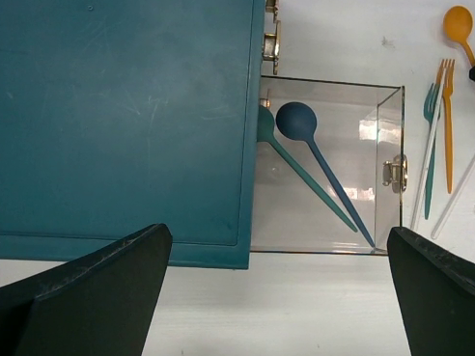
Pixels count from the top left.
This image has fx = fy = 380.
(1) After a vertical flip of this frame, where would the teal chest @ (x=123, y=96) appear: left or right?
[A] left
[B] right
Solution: [A] left
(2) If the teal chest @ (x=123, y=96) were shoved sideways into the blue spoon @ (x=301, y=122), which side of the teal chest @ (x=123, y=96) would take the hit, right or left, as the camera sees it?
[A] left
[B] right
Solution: [B] right
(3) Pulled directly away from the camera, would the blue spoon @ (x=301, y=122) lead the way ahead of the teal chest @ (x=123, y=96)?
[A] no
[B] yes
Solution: [B] yes
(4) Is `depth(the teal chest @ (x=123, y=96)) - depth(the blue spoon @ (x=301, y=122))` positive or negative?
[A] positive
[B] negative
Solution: [B] negative
